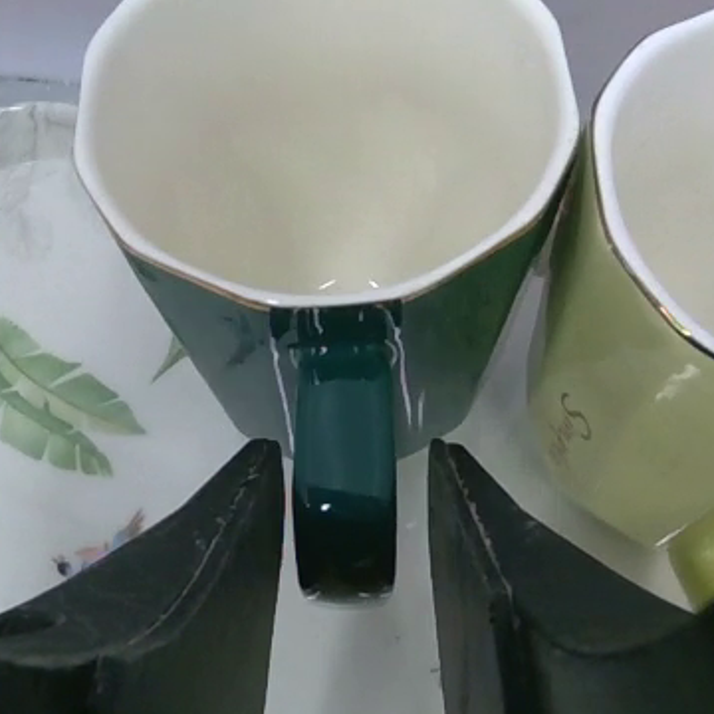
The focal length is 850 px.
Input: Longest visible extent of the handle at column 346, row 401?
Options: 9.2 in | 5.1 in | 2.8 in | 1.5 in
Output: 1.5 in
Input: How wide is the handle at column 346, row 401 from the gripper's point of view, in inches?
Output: 0.6 in
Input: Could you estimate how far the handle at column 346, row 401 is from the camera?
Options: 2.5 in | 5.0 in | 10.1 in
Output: 5.0 in
